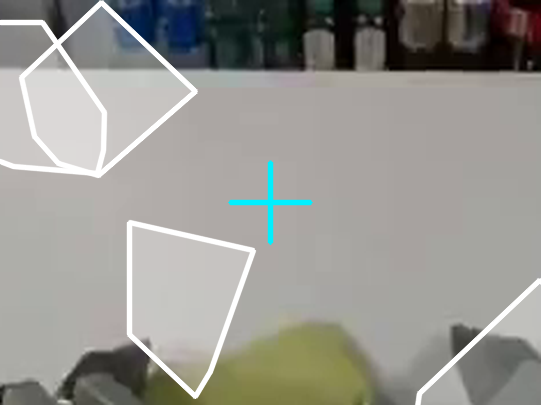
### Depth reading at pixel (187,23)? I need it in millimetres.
1148 mm.

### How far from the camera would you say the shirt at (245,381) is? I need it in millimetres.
219 mm.

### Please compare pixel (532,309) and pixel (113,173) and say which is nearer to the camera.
Pixel (532,309).

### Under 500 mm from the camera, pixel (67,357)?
Yes.

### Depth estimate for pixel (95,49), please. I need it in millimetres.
1234 mm.

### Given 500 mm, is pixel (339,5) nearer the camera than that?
No.

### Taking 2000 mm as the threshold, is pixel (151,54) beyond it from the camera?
No.

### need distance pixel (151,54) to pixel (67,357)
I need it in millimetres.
1015 mm.

